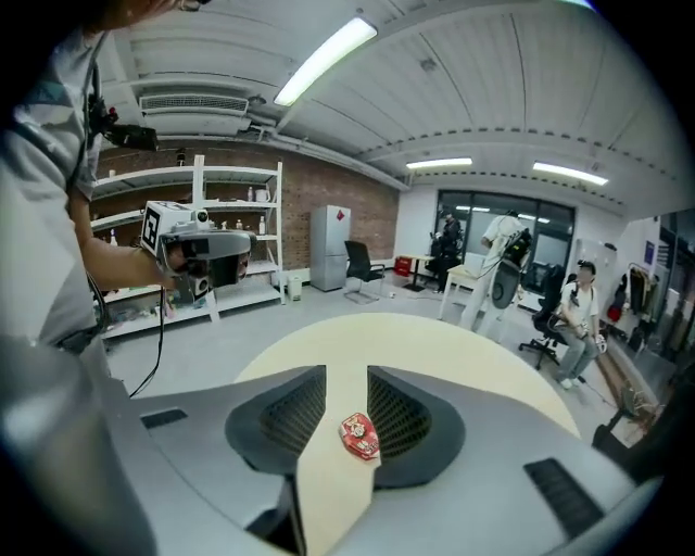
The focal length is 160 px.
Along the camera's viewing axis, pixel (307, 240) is 310.8 cm out.
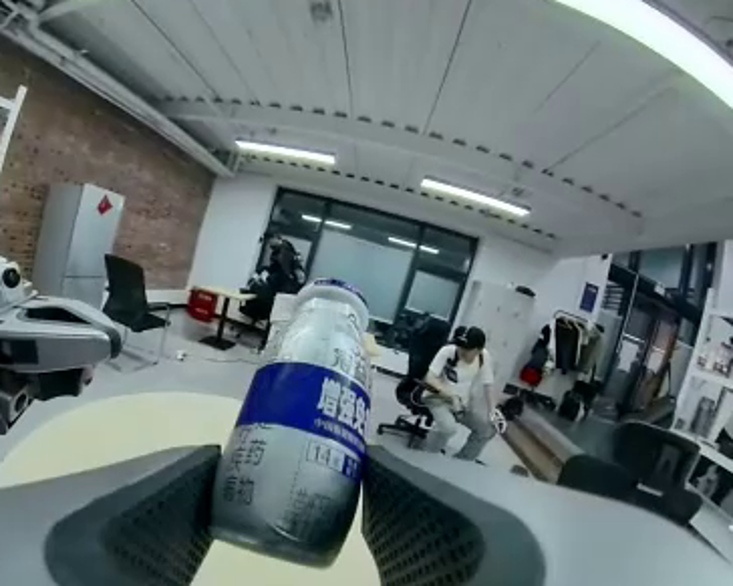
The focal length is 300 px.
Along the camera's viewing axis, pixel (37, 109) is 141.7 cm out.
